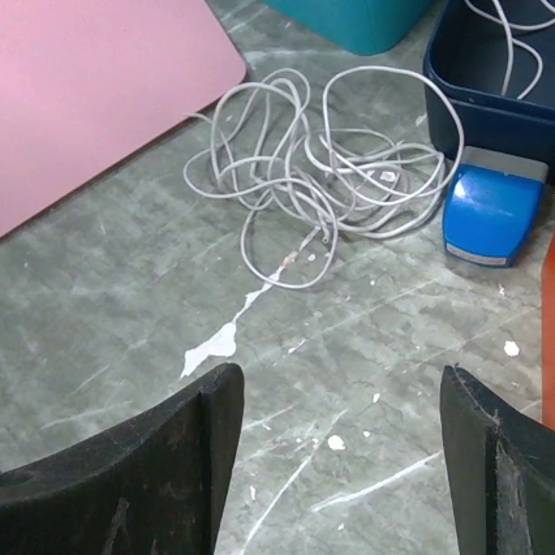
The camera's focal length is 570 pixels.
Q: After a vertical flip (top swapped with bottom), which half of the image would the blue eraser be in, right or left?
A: right
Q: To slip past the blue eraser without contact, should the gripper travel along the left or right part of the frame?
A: left
